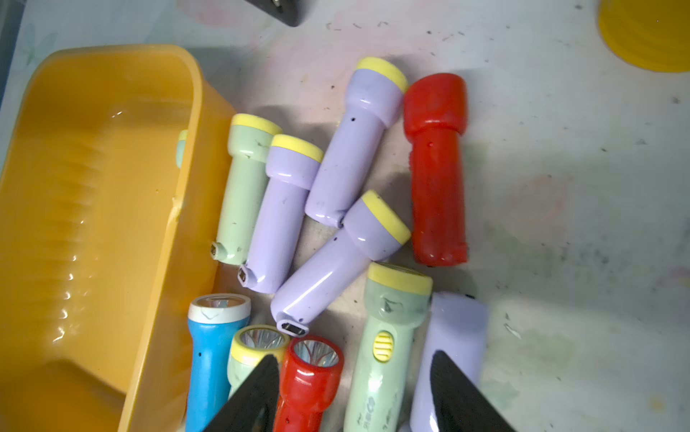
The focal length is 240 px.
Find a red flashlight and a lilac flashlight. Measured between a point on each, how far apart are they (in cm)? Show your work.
Red flashlight: at (435, 113), depth ~ 16.6 cm
Lilac flashlight: at (372, 234), depth ~ 17.0 cm
Gap in the image plane ~ 8.9 cm
Depth gap = 17.0 - 16.6 = 0.4 cm
Total distance = sqrt(gap in the image plane**2 + depth gap**2) = sqrt(8.9**2 + 0.4**2) = 8.9 cm
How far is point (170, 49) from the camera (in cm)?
20.0
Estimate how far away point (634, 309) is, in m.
0.157
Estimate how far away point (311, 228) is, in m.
0.228
